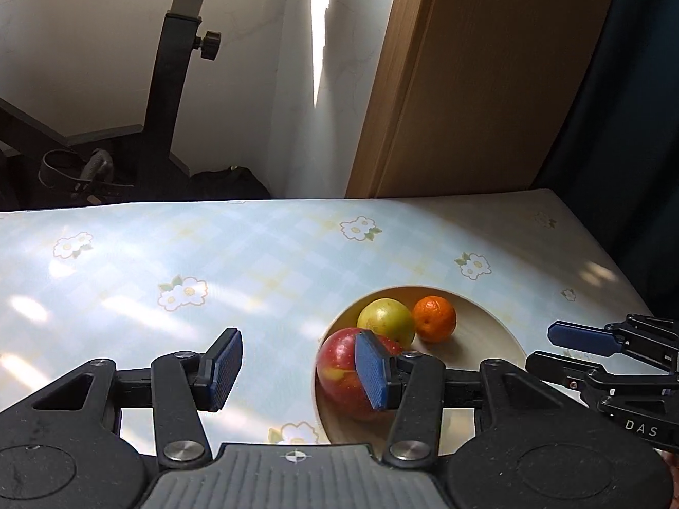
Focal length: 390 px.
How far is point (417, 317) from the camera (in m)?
0.314
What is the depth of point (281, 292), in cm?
35.1
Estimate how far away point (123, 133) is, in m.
0.679
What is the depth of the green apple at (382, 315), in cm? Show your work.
True span: about 4.5 cm
Opposite edges: (364, 307), (415, 331)
Span in the image = sqrt((415 - 364)^2 + (331 - 307)^2) = 56 px
Depth = focal length * true span / span in the image = 390 * 4.5 / 56 = 31.3 cm
